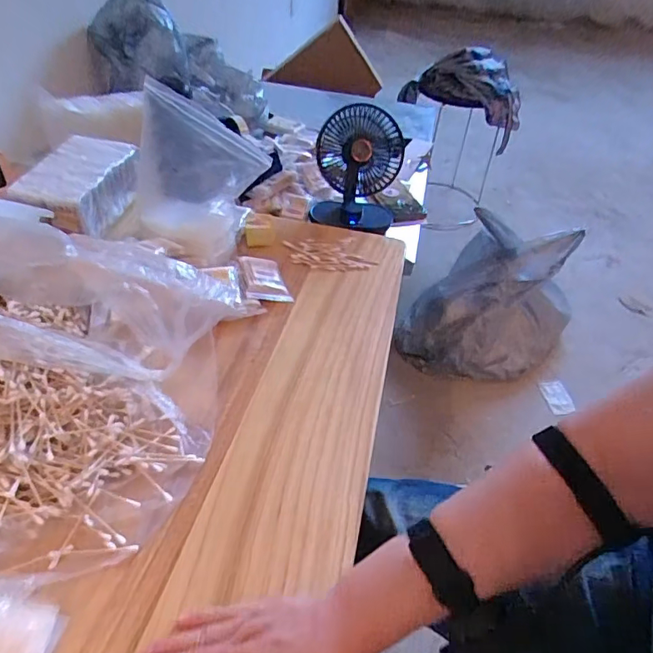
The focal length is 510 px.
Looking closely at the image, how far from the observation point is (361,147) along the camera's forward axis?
3.035 ft

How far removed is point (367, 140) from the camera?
910 millimetres

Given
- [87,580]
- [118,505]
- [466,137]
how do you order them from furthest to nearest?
[466,137] → [118,505] → [87,580]

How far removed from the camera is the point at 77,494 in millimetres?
454

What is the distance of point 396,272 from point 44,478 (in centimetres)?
52.4

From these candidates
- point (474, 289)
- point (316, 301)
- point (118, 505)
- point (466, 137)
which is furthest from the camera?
point (466, 137)

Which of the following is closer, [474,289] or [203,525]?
[203,525]

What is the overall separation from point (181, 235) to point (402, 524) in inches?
18.47

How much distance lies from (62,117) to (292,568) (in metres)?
0.900

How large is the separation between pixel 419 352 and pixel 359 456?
2.613 ft

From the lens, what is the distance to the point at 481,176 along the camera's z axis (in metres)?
2.319

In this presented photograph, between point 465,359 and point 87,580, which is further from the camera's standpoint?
point 465,359

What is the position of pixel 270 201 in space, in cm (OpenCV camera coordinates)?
(-10.1, -22.4, 91.0)

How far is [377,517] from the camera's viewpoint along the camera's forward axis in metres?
0.553

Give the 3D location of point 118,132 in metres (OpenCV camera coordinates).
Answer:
(-0.384, -0.358, 0.935)

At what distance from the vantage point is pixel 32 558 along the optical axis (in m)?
0.427

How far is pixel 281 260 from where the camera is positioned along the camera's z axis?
756 millimetres

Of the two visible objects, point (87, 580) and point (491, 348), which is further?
point (491, 348)

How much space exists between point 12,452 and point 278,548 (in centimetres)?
25.6

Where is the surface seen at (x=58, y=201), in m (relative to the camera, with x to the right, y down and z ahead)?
(-0.374, -0.174, 0.706)

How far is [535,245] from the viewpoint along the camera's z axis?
1.227 meters

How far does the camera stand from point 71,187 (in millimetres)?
727

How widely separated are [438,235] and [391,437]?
879mm
